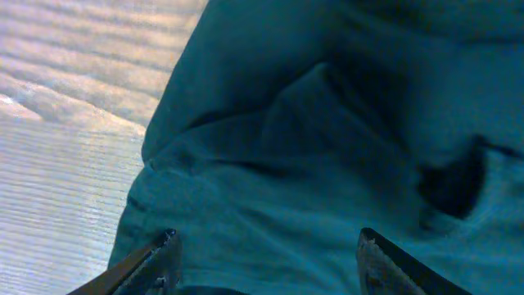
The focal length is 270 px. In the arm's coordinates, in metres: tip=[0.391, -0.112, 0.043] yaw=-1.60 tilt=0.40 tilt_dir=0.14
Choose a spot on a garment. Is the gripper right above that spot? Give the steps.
Garment: at (282, 155)
Where the gripper would land: (268, 202)
Offset right in the picture: about 0.007 m
Offset up in the picture: about 0.026 m
Picture right, in the arm's axes = (cos(yaw), sin(yaw)) = (cos(-1.60), sin(-1.60)) = (-0.029, -1.000)
Picture up, in the arm's axes = (-sin(yaw), cos(yaw)) = (1.000, -0.029)
Move = offset right * picture right + offset up * picture up = 0.007 * (-0.029, -1.000) + 0.026 * (1.000, -0.029) = (0.026, -0.008) m
Target = tip + move = (0.391, -0.112) + (0.026, -0.008) = (0.417, -0.120) m
Distance to move = sqrt(0.026^2 + (-0.008)^2) = 0.027 m
Lined up (within 0.02 m)? 0.027 >= 0.02, so no
